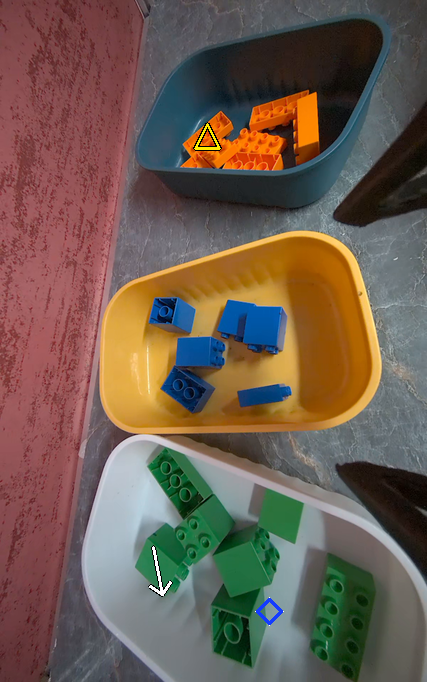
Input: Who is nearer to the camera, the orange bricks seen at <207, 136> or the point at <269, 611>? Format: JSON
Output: {"value": "point at <269, 611>"}
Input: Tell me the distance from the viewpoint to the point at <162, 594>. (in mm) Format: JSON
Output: {"value_mm": 236}
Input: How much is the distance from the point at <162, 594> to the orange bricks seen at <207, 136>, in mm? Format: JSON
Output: {"value_mm": 551}
